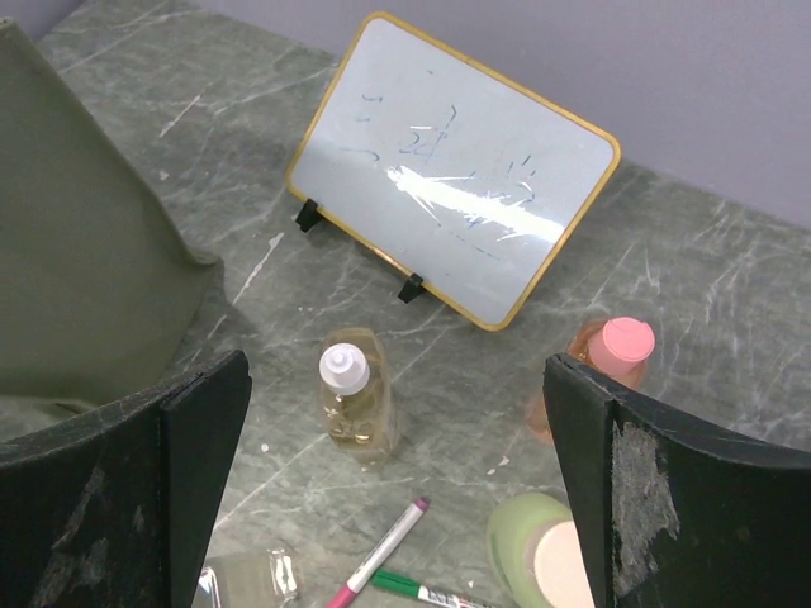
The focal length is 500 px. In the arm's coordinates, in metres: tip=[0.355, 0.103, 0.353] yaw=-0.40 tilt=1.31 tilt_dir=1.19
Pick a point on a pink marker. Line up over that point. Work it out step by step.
Pink marker: pixel (418, 507)
Spot straight below the gripper: (424, 472)
Gap right in the picture ≈ -0.006 m
Gap up in the picture ≈ -0.031 m
Picture right, in the arm's axes = (cos(yaw), sin(yaw)) = (cos(-0.40), sin(-0.40)) = (0.921, -0.389)
Picture up, in the arm's axes = (-sin(yaw), cos(yaw)) = (0.389, 0.921)
Move = gap right × picture right + gap up × picture up = -0.006 × (0.921, -0.389) + (-0.031) × (0.389, 0.921) = (-0.018, -0.026) m
Goal = tip + move = (0.355, 0.103) + (-0.018, -0.026) = (0.337, 0.077) m
Length of the move = √((-0.018)² + (-0.026)²) = 0.032 m
Lined up already (within 0.02 m)? 0.032 ≥ 0.02, so no
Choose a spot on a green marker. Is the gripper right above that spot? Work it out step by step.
Green marker: pixel (395, 583)
Spot straight below the gripper: (424, 472)
Gap right in the picture ≈ -0.024 m
Gap up in the picture ≈ -0.090 m
Picture right, in the arm's axes = (cos(yaw), sin(yaw)) = (cos(-0.40), sin(-0.40)) = (0.921, -0.389)
Picture up, in the arm's axes = (-sin(yaw), cos(yaw)) = (0.389, 0.921)
Move = gap right × picture right + gap up × picture up = -0.024 × (0.921, -0.389) + (-0.090) × (0.389, 0.921) = (-0.057, -0.074) m
Goal = tip + move = (0.355, 0.103) + (-0.057, -0.074) = (0.298, 0.029) m
Length of the move = √((-0.057)² + (-0.074)²) = 0.093 m
Lined up (within 0.02 m)? 0.093 ≥ 0.02, so no
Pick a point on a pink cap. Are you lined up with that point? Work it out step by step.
Pink cap: pixel (624, 342)
Spot straight below the gripper: (424, 472)
Gap right in the picture ≈ 0.122 m
Gap up in the picture ≈ 0.055 m
Picture right, in the arm's axes = (cos(yaw), sin(yaw)) = (cos(-0.40), sin(-0.40)) = (0.921, -0.389)
Picture up, in the arm's axes = (-sin(yaw), cos(yaw)) = (0.389, 0.921)
Move = gap right × picture right + gap up × picture up = 0.122 × (0.921, -0.389) + 0.055 × (0.389, 0.921) = (0.134, 0.003) m
Goal = tip + move = (0.355, 0.103) + (0.134, 0.003) = (0.489, 0.106) m
Length of the move = √(0.134² + 0.003²) = 0.134 m
Lined up (within 0.02 m)? 0.134 ≥ 0.02, so no
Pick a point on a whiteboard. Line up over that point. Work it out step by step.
Whiteboard: pixel (451, 170)
Spot straight below the gripper: (424, 472)
Gap right in the picture ≈ 0.028 m
Gap up in the picture ≈ 0.276 m
Picture right, in the arm's axes = (cos(yaw), sin(yaw)) = (cos(-0.40), sin(-0.40)) = (0.921, -0.389)
Picture up, in the arm's axes = (-sin(yaw), cos(yaw)) = (0.389, 0.921)
Move = gap right × picture right + gap up × picture up = 0.028 × (0.921, -0.389) + 0.276 × (0.389, 0.921) = (0.133, 0.243) m
Goal = tip + move = (0.355, 0.103) + (0.133, 0.243) = (0.488, 0.346) m
Length of the move = √(0.133² + 0.243²) = 0.277 m
Lined up already (within 0.02 m)? 0.277 ≥ 0.02, so no
